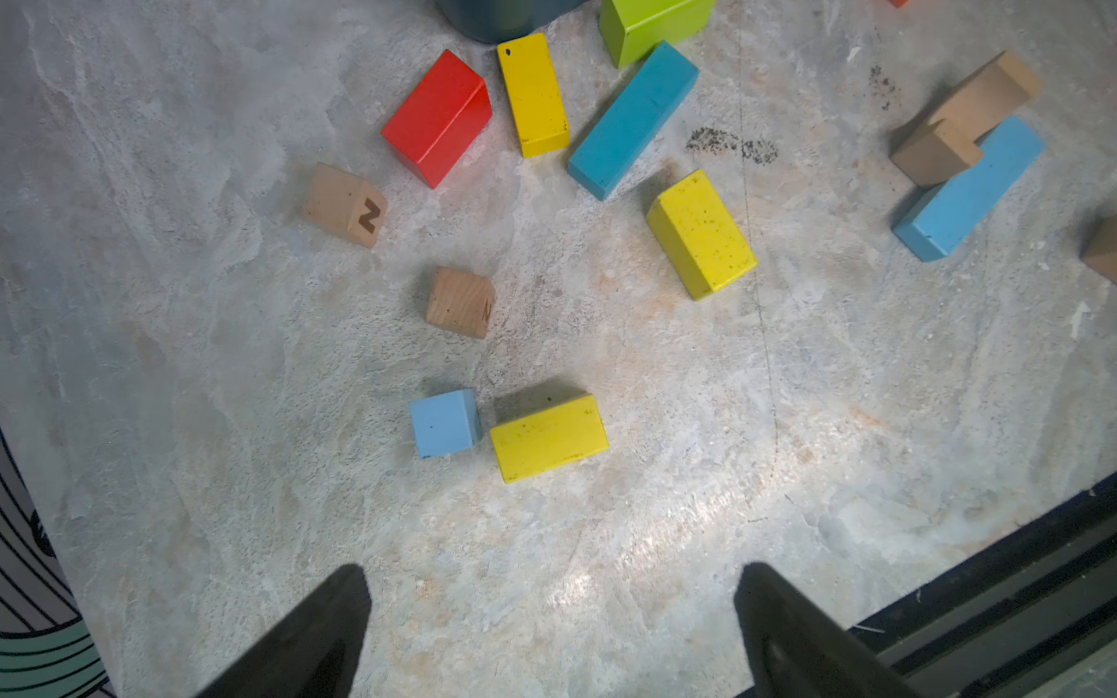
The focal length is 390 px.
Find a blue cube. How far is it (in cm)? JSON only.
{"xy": [446, 423], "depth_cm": 20.5}
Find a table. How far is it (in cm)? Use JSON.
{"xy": [242, 513], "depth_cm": 23.3}
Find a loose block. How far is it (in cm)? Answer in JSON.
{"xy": [548, 437], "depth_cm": 20.4}
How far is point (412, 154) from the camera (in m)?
0.212
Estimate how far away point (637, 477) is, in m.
0.232
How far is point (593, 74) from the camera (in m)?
0.243
